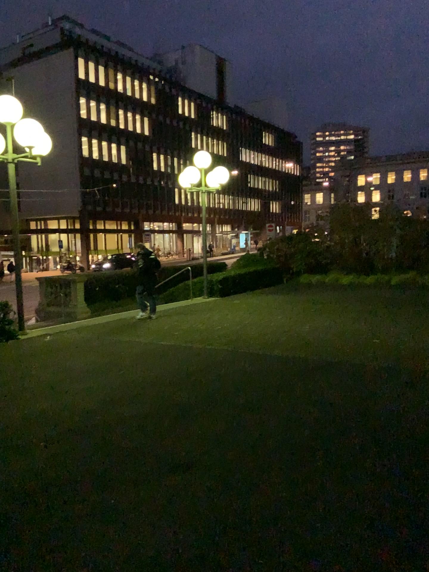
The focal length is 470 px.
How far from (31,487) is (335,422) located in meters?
2.47

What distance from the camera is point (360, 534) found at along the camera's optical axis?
2557 mm

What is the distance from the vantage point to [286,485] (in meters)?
3.11

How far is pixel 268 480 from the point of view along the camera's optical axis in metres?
3.17

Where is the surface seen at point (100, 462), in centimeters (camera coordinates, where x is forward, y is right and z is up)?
(348, -83, -134)

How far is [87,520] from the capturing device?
2.76 metres

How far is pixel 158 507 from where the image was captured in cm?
287

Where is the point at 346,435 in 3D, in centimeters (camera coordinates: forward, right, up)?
(384, 108, -126)

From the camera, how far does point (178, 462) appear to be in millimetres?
3453

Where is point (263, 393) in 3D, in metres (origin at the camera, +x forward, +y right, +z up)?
(4.90, 0.52, -1.17)

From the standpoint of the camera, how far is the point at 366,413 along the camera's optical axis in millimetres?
4301

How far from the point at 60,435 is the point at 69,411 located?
589mm

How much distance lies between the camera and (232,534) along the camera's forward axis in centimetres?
259

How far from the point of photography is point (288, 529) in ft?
8.61
